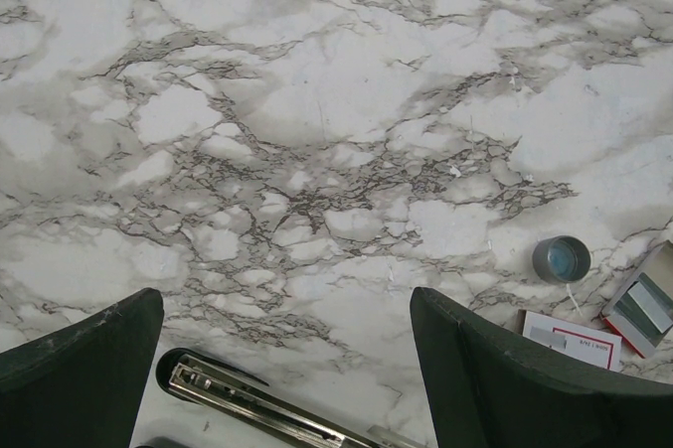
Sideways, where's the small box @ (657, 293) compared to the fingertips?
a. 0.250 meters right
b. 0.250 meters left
a

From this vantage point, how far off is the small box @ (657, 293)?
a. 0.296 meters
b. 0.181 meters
a

